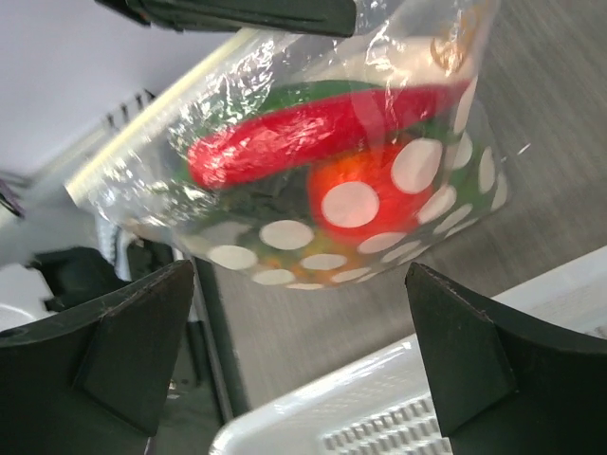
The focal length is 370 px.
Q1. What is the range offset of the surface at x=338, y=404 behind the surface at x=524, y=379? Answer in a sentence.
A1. Compared with the surface at x=524, y=379, the surface at x=338, y=404 is farther from the lens by 214 mm.

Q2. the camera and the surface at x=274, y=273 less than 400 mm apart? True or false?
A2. true

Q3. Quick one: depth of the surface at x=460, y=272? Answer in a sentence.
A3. Looking through the camera, the surface at x=460, y=272 is about 322 mm away.

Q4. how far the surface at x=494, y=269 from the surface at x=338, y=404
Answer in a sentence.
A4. Going straight from the surface at x=494, y=269 to the surface at x=338, y=404 covers 170 mm.

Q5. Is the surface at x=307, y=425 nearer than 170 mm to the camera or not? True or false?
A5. false

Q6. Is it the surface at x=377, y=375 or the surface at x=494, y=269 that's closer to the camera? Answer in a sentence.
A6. Of the two, the surface at x=377, y=375 and the surface at x=494, y=269, the one nearest the camera is the surface at x=377, y=375.

